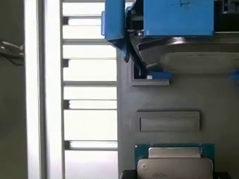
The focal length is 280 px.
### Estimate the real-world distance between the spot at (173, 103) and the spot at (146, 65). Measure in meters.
0.082

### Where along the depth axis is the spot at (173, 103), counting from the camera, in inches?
10.0

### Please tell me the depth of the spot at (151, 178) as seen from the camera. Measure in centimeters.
13.8

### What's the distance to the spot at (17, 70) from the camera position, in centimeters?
115.9

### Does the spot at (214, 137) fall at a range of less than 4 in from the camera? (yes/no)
No

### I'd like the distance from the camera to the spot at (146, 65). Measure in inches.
7.2

